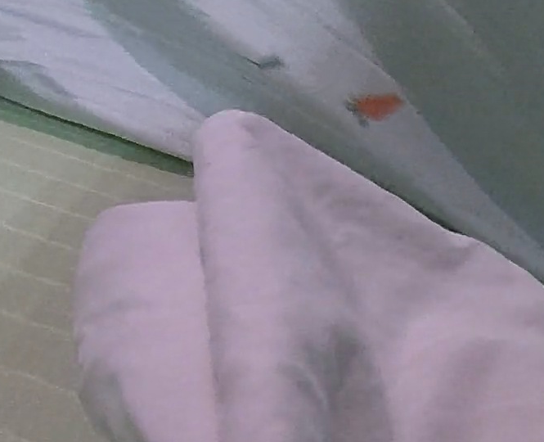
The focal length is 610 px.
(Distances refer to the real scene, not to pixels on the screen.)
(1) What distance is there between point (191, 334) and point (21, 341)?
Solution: about 26.7 centimeters
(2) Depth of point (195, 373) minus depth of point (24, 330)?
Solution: about -23.8 centimeters
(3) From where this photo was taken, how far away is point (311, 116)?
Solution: about 60.6 centimeters
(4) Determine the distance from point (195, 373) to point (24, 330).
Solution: about 28.2 centimeters
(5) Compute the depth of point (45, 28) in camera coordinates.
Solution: about 58.8 centimeters
